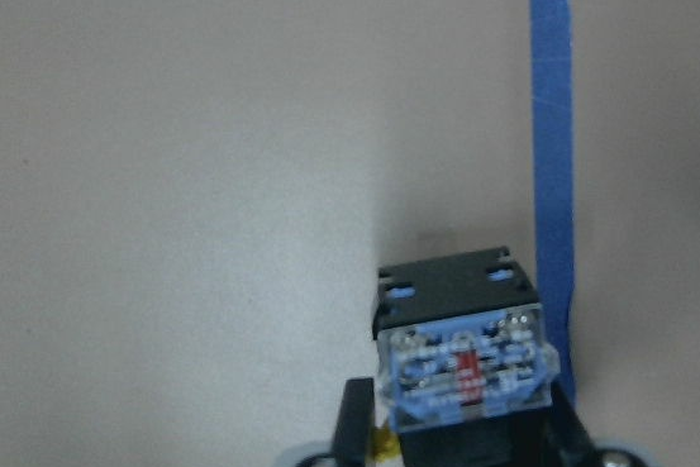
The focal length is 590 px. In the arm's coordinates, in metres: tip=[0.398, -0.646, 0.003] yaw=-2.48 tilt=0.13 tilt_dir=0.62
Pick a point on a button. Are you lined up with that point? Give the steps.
Button: pixel (466, 371)
Going straight down, the gripper lands at: (451, 413)
Offset right in the picture ≈ 0.005 m
Offset up in the picture ≈ 0.026 m
Picture right, in the arm's axes = (cos(yaw), sin(yaw)) = (cos(-2.48), sin(-2.48)) = (-0.789, -0.614)
Picture up, in the arm's axes = (-sin(yaw), cos(yaw)) = (0.614, -0.789)
Move = offset right × picture right + offset up × picture up = 0.005 × (-0.789, -0.614) + 0.026 × (0.614, -0.789) = (0.012, -0.024) m
Goal = tip + move = (0.398, -0.646) + (0.012, -0.024) = (0.410, -0.670) m
Length of the move = √(0.012² + (-0.024)²) = 0.027 m
Lined up (within 0.02 m)? 0.027 ≥ 0.02, so no
